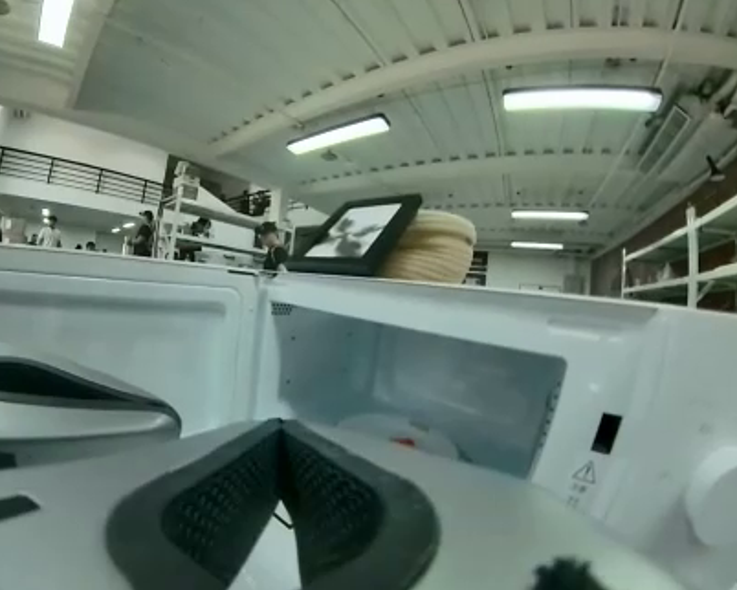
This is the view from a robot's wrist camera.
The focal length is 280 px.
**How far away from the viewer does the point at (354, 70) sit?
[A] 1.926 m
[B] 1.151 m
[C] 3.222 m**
A

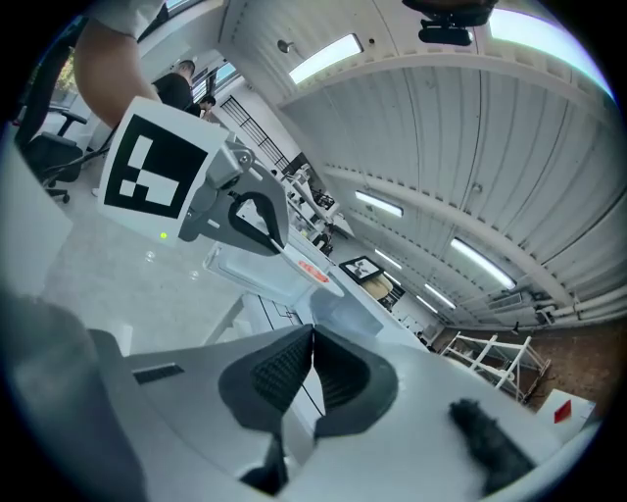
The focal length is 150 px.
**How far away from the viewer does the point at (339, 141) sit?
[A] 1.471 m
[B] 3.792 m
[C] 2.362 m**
C

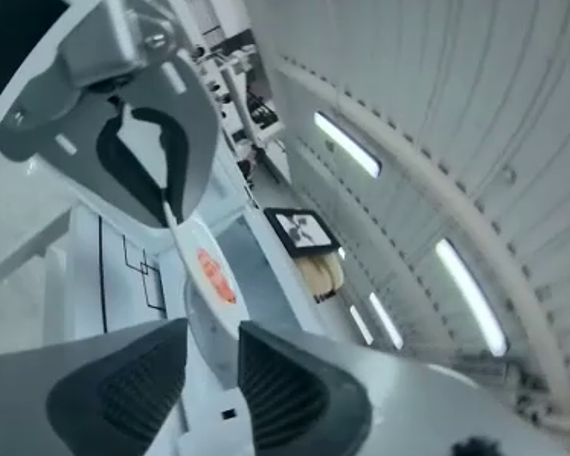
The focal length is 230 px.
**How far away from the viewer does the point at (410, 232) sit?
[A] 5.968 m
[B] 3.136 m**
B

